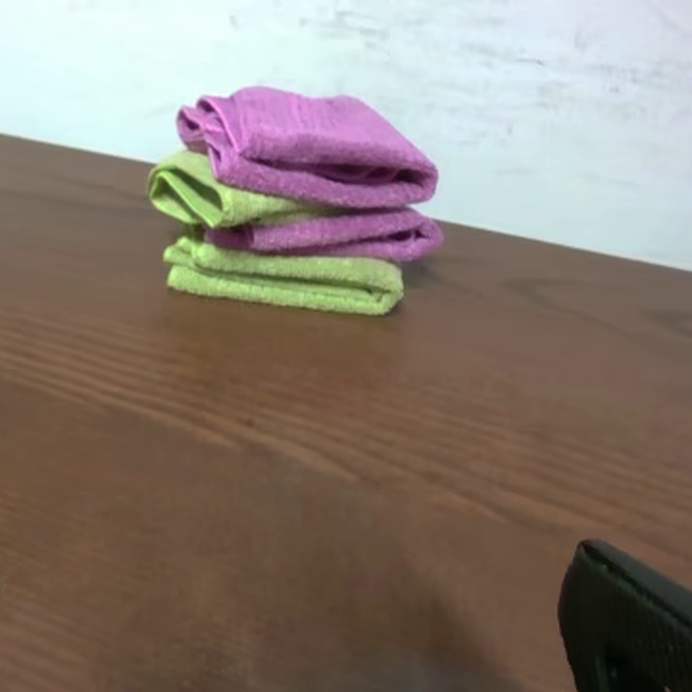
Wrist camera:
sideways move to the light-green cloth @ [341, 285] - 0.047 m to the right
shift to point the jaws at the purple cloth @ [298, 147] - 0.015 m to the right / 0.016 m up
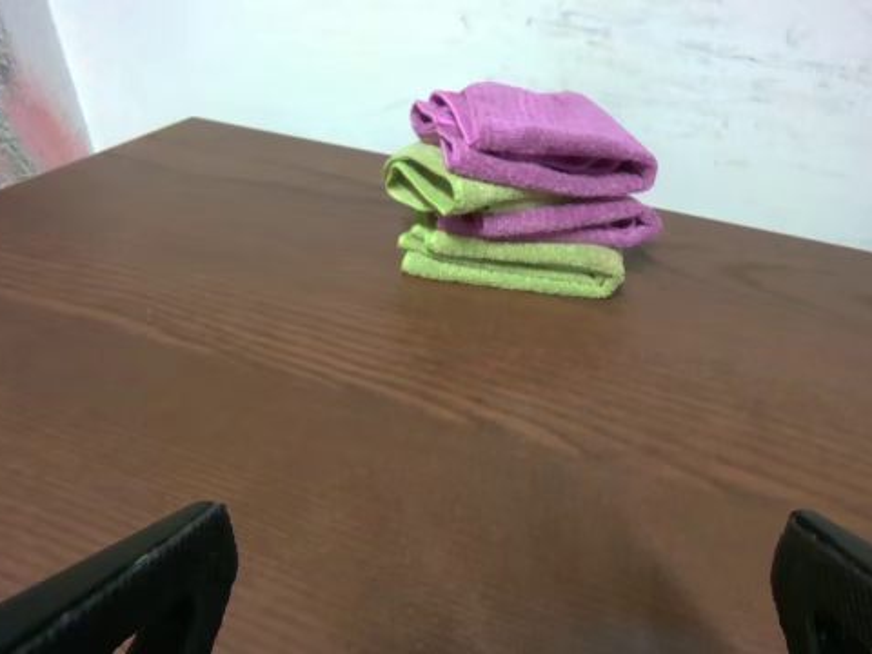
sideways move to the light-green cloth @ [562, 269] - 0.044 m to the right
shift to point the jaws at the purple cloth @ [525, 138] - 0.015 m to the right / 0.016 m up
